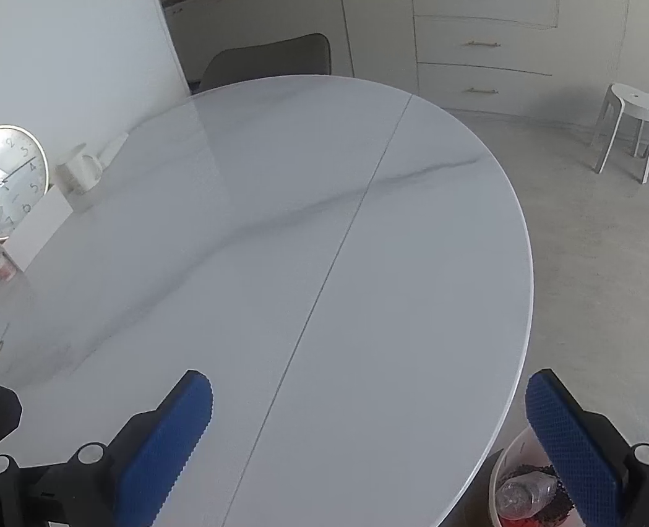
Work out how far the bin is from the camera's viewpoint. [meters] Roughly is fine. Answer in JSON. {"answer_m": 0.51}
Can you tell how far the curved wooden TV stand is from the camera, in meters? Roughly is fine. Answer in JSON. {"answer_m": null}
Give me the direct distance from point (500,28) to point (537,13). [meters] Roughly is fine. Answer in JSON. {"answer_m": 0.23}
